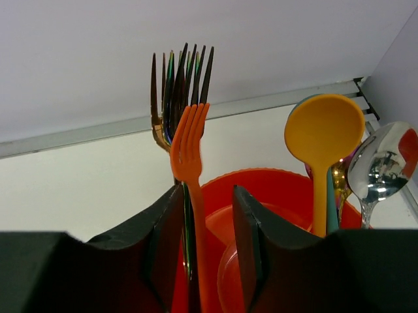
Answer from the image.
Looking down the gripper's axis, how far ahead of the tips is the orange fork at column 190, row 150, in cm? 1.5 cm.
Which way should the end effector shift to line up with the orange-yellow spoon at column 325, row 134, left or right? Right.
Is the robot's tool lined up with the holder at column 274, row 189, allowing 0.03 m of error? No.
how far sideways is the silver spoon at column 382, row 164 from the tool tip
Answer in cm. Right: 9.2 cm.
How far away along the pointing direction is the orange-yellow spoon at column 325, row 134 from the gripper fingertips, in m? 0.016 m.
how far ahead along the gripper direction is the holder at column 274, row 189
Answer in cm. 2.9 cm.
